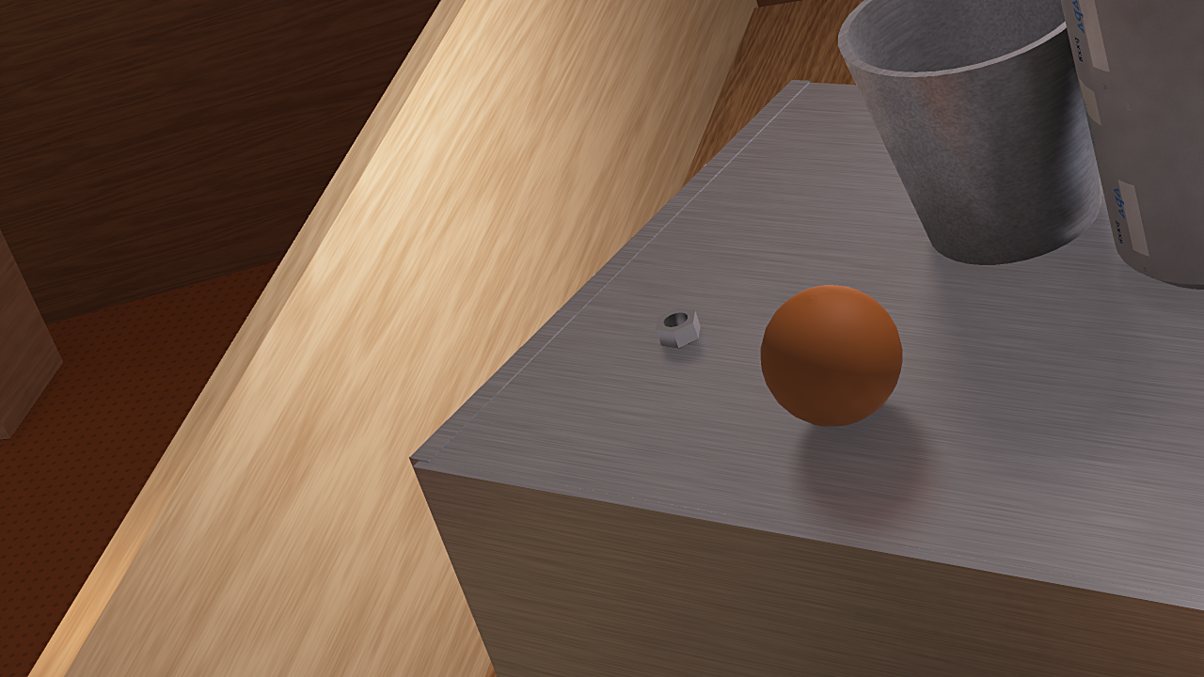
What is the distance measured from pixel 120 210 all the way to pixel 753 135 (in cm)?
295.7

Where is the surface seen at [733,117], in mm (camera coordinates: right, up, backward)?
(108, 183, -2161)

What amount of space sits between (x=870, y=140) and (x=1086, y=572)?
0.909 ft

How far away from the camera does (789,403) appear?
782 millimetres

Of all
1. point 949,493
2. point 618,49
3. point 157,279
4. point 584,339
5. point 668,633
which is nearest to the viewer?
point 949,493

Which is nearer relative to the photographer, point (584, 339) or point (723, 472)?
point (723, 472)

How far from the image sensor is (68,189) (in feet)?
12.49

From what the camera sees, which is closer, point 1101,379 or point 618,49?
point 1101,379

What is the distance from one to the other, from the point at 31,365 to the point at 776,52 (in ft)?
5.86

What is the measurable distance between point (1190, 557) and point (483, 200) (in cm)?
104.2

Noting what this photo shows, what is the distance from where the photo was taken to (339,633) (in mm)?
1443

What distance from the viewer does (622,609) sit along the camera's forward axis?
828 millimetres

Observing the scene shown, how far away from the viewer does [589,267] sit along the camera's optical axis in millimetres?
1869

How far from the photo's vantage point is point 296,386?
1.43 m

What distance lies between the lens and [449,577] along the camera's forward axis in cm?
158.7

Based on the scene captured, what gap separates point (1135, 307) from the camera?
0.81m

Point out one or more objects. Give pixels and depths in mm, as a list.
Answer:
- nut (678, 327): 860 mm
- cup (979, 124): 811 mm

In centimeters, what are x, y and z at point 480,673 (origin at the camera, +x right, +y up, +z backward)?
(-7.5, -20.7, -161.4)
